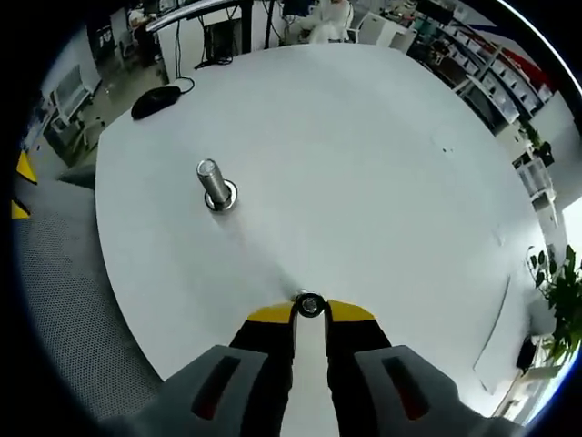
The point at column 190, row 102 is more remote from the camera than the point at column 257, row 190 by 0.04 m.
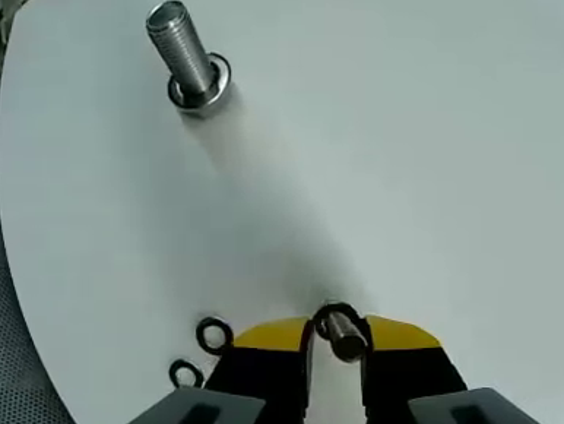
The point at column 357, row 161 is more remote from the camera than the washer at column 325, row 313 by 0.02 m.
